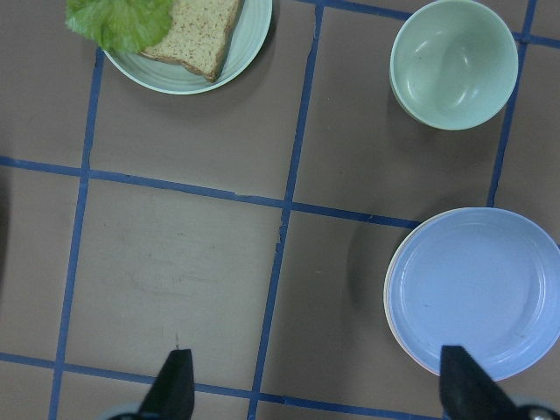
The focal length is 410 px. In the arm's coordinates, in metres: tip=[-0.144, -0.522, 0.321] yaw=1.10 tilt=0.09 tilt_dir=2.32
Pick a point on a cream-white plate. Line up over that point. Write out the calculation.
Cream-white plate: at (158, 76)
Going straight down, the gripper lands at: (286, 251)
Gap right in the picture ≈ -0.142 m
Gap up in the picture ≈ 0.207 m
Picture right, in the arm's axes = (cos(yaw), sin(yaw)) = (cos(1.10), sin(1.10)) = (0.454, 0.891)
Picture up, in the arm's axes = (-sin(yaw), cos(yaw)) = (-0.891, 0.454)
Move = gap right · picture right + gap up · picture up = -0.142 · (0.454, 0.891) + 0.207 · (-0.891, 0.454) = (-0.249, -0.033) m
New position = tip + move = (-0.144, -0.522) + (-0.249, -0.033) = (-0.393, -0.555) m
Length of the move = √((-0.249)² + (-0.033)²) = 0.251 m
Already lined up (within 0.02 m)? 0.251 ≥ 0.02, so no
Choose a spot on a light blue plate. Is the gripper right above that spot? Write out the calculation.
Light blue plate: at (473, 279)
Going straight down, the gripper lands at: (286, 251)
Gap right in the picture ≈ 0.226 m
Gap up in the picture ≈ -0.039 m
Picture right, in the arm's axes = (cos(yaw), sin(yaw)) = (cos(1.10), sin(1.10)) = (0.454, 0.891)
Picture up, in the arm's axes = (-sin(yaw), cos(yaw)) = (-0.891, 0.454)
Move = gap right · picture right + gap up · picture up = 0.226 · (0.454, 0.891) + (-0.039) · (-0.891, 0.454) = (0.137, 0.184) m
New position = tip + move = (-0.144, -0.522) + (0.137, 0.184) = (-0.007, -0.338) m
Length of the move = √(0.137² + 0.184²) = 0.229 m
Lined up (within 0.02 m)? 0.229 ≥ 0.02, so no
